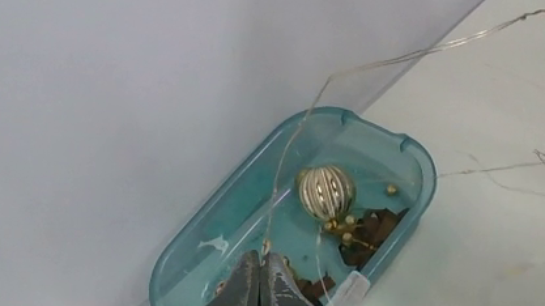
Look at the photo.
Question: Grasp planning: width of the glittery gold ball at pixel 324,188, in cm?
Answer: approx. 7.1cm

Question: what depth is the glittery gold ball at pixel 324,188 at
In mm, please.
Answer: approx. 655mm

